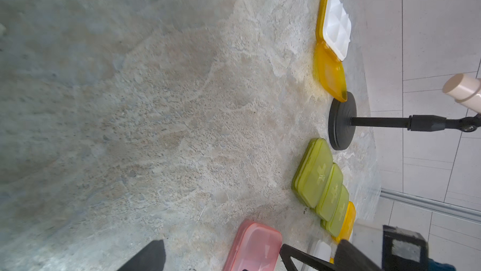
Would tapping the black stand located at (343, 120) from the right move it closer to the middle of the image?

yes

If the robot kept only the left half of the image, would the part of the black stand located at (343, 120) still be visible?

no

